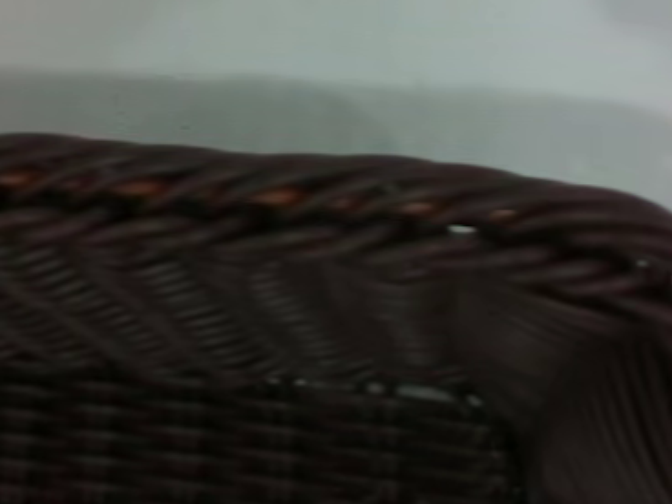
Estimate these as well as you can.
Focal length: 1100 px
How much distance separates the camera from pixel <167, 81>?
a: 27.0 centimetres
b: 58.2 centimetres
a: 27.0 centimetres
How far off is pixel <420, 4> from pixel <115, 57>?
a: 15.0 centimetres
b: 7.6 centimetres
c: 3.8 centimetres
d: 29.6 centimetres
b: 7.6 centimetres
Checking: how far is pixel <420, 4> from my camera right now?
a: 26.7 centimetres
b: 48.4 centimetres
a: 26.7 centimetres
